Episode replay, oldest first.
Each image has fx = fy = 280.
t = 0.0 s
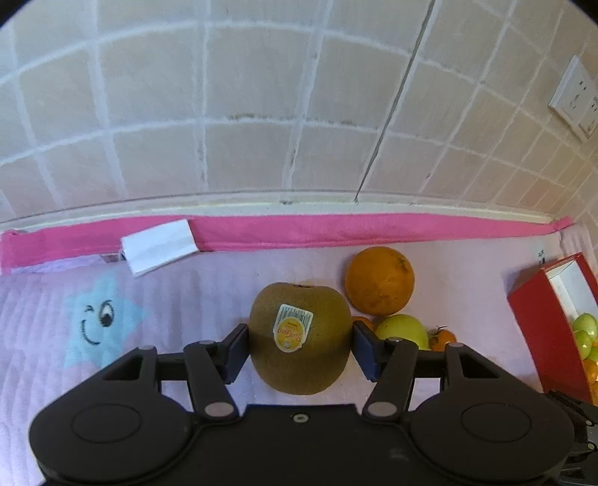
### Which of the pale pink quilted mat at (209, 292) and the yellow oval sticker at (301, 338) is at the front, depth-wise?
the yellow oval sticker

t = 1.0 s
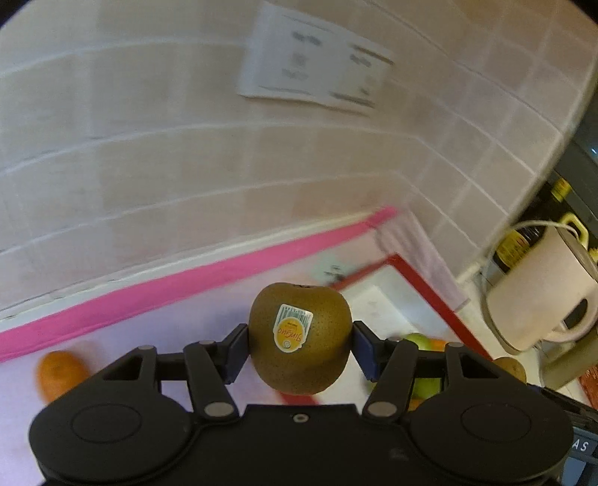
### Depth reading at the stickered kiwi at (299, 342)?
4.7in

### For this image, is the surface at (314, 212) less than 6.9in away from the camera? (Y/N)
N

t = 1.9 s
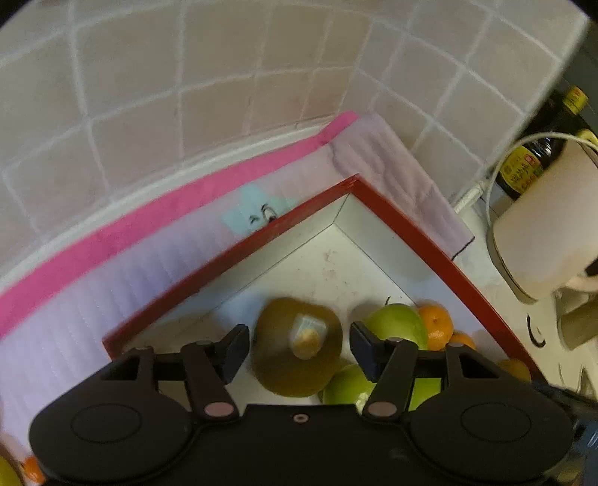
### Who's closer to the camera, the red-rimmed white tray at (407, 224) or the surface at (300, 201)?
the red-rimmed white tray at (407, 224)

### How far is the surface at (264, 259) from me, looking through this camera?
8.1in

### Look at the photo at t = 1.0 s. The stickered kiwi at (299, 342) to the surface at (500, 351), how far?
17.3in

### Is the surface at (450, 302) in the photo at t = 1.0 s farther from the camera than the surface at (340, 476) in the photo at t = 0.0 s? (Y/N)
Y

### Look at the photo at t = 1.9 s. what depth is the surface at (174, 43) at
5.3in

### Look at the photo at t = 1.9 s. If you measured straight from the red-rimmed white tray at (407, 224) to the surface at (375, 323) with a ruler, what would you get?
3.3in

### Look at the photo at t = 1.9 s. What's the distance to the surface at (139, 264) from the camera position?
7.7in

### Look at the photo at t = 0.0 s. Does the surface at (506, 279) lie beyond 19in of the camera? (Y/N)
N

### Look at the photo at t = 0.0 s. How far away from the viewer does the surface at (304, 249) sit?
10.1in

